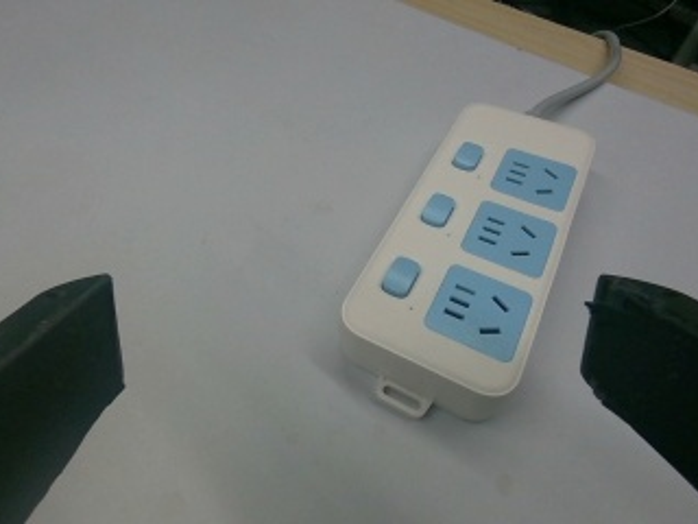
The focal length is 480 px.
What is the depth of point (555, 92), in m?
0.31
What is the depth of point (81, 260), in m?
0.24
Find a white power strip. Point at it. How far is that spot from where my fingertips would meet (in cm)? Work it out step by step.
Where the fingertips would meet: pixel (344, 289), depth ≈ 11.2 cm
White power strip: pixel (443, 304), depth ≈ 18.5 cm
Ahead = object depth - fingertip depth = 18.5 - 11.2 = 7.3 cm
Right of the fingertips ≈ 4.5 cm
Down from the fingertips ≈ 1.0 cm
Straight-line distance = sqrt(ahead^2 + right^2 + down^2) = sqrt(7.3^2 + 4.5^2 + 1.0^2) = 8.6 cm
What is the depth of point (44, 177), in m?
0.28
